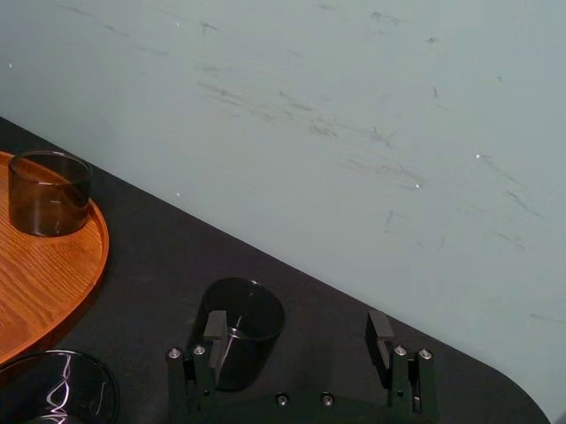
does the camera sit more than 35 in from the table at column 178, row 256
Answer in JSON. Answer: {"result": false}
Estimate how far from the lens the surface at column 295, row 39 is. [inches] Answer in JSON. Answer: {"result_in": 14.5}
The surface at column 195, row 201 — depth in inches? Answer in JSON. Answer: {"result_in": 18.4}
Of the surface at column 326, row 63 and the surface at column 151, row 303, is the latter farther from the camera? Answer in JSON. Answer: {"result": false}
If I'm looking through this camera, how far away is the surface at column 296, row 30 in inches? Answer in JSON. Answer: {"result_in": 14.4}
How far is it from the surface at column 295, row 39 over to the table at column 178, row 256 in inches? Answer in JSON. Answer: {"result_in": 10.5}
